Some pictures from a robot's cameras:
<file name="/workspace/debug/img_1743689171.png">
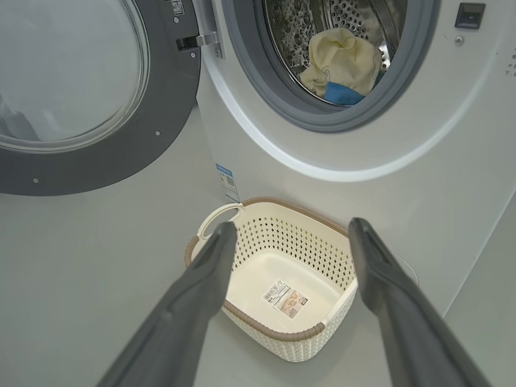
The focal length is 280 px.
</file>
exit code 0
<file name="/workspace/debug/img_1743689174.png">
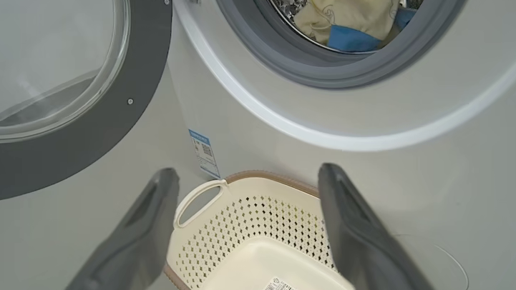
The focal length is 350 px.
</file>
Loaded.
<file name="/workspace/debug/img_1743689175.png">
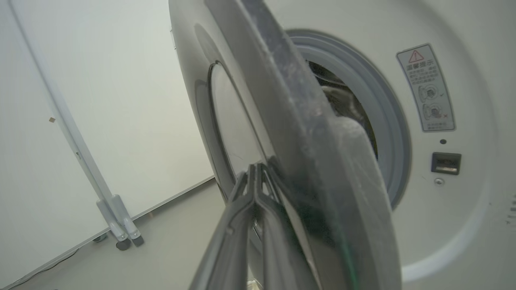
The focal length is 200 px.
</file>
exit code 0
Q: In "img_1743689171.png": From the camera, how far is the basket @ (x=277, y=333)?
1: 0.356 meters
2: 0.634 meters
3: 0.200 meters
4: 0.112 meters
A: 1
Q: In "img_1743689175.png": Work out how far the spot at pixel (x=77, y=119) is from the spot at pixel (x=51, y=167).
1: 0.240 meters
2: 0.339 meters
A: 1
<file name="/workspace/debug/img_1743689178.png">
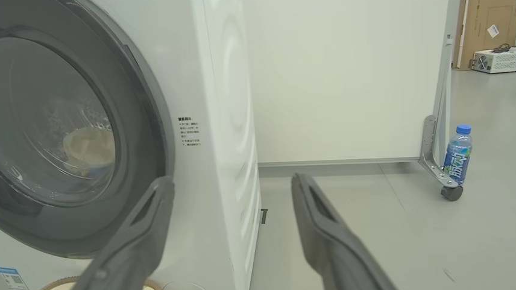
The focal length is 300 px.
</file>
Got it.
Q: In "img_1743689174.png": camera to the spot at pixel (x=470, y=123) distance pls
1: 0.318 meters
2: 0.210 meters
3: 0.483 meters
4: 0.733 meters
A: 1
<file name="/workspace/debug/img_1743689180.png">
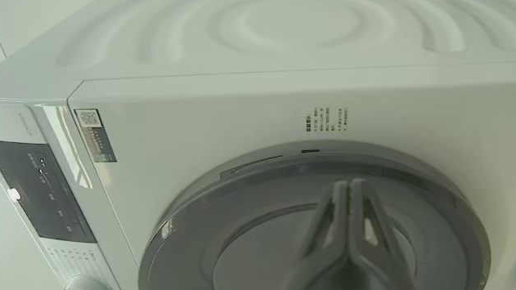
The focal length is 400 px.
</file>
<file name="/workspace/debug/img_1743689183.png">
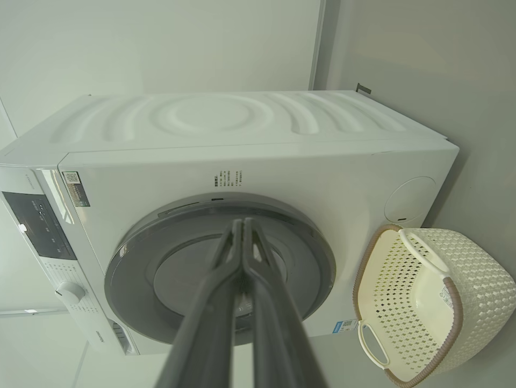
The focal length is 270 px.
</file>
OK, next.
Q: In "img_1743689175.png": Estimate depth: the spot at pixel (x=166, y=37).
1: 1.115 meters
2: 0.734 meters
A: 1
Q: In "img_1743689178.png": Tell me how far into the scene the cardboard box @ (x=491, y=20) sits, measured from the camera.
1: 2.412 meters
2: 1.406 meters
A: 1
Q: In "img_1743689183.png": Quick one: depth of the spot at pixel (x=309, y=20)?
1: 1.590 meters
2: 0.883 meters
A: 2
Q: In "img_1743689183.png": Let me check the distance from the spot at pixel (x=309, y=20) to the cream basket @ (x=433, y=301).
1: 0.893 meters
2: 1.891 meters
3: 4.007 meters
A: 1
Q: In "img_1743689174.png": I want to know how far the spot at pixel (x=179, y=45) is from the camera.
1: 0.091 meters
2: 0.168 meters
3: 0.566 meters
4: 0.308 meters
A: 3
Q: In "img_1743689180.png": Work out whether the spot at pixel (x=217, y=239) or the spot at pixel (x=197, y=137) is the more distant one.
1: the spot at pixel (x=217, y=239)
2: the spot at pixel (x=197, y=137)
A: 1
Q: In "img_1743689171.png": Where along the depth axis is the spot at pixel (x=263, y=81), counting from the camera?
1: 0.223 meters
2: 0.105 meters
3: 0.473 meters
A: 3
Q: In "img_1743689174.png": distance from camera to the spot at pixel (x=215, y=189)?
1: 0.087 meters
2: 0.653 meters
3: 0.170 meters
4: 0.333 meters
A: 2
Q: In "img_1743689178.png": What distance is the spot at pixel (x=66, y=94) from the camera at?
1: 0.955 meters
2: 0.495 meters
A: 2
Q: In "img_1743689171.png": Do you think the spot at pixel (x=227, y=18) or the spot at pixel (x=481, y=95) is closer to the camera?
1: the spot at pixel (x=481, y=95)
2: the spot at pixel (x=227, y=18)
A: 1
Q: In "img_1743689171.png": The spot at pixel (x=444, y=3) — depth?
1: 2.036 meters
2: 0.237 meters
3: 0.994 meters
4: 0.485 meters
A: 2
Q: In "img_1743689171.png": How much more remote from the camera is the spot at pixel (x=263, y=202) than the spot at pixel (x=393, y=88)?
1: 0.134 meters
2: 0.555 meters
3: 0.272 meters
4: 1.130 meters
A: 3
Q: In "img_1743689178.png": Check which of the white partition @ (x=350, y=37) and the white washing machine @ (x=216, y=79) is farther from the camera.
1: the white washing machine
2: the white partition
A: 2
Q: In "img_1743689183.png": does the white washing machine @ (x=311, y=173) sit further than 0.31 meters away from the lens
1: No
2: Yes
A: 2
